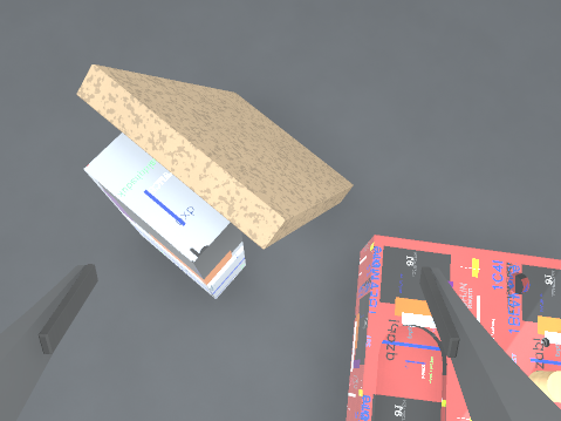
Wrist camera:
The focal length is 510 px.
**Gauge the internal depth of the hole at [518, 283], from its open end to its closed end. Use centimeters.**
0.8 centimeters

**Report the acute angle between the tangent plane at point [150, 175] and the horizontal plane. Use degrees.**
0 deg

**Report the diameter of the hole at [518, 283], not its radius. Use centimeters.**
1.3 centimeters

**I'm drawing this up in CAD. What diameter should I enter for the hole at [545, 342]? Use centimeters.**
0.5 centimeters

